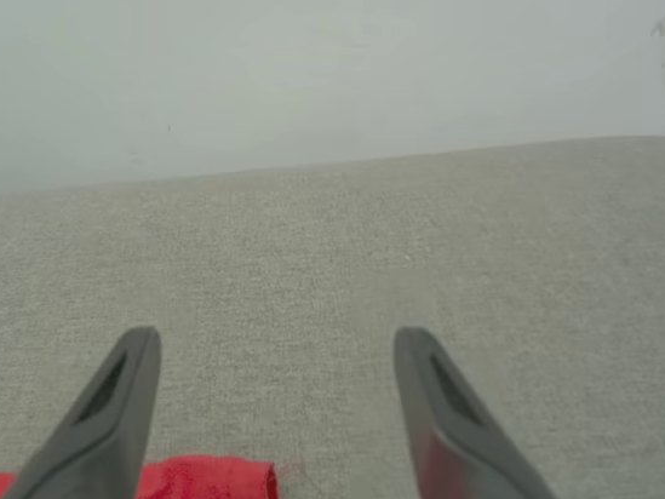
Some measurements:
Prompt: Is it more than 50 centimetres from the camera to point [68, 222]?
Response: No

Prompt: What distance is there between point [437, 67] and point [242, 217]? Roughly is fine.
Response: 27 centimetres

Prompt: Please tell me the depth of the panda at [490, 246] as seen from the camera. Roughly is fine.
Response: I can't answer that: there isn't a panda in the photo.

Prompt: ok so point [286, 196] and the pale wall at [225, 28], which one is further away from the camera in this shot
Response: The pale wall at [225, 28]

